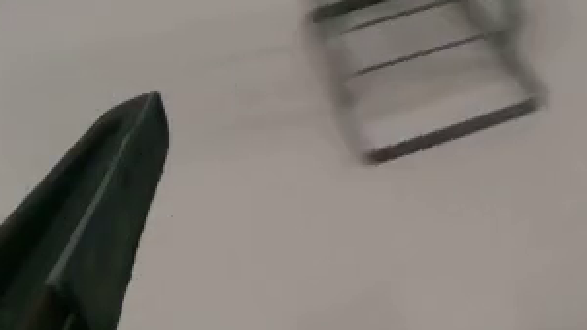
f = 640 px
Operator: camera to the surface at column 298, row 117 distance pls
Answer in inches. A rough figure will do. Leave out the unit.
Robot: 15
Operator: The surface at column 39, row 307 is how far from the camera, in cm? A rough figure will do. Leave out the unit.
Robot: 8
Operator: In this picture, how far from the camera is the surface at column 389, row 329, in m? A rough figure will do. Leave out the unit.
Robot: 0.28
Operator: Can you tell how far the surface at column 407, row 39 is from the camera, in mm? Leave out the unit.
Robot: 401
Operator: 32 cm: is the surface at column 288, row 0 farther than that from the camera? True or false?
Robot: true
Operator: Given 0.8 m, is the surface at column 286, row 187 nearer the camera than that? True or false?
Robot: true
